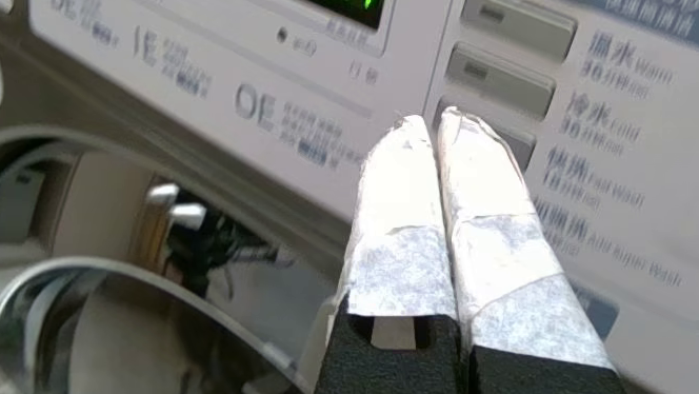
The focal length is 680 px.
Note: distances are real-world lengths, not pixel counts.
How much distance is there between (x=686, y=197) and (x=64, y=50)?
0.238 m

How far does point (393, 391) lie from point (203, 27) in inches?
6.81

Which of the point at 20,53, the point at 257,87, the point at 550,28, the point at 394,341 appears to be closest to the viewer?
the point at 394,341

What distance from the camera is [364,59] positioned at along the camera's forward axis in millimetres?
187

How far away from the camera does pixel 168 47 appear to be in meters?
0.235

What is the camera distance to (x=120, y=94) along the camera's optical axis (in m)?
0.265

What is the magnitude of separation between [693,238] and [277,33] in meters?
0.127

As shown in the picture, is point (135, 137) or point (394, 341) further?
point (135, 137)

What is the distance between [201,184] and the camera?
260 mm

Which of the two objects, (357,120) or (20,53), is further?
(20,53)

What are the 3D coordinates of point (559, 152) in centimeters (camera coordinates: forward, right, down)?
(16.2, 5.1, -1.1)

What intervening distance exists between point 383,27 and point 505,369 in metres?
0.122

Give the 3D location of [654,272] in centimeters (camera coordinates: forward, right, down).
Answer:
(16.1, 7.3, 1.8)

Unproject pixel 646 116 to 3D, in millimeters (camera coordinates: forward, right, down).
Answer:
(148, 66, -18)

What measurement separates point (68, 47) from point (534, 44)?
197 millimetres

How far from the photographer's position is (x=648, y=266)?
6.36 inches

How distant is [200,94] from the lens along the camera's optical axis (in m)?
0.234

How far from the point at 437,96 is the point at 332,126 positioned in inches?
1.53

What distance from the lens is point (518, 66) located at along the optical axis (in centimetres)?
16.0

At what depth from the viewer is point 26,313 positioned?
0.461 m

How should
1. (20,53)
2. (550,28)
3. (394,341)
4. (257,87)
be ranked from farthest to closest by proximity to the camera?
1. (20,53)
2. (257,87)
3. (550,28)
4. (394,341)

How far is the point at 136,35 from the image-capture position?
0.801 feet

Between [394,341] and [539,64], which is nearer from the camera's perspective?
[394,341]
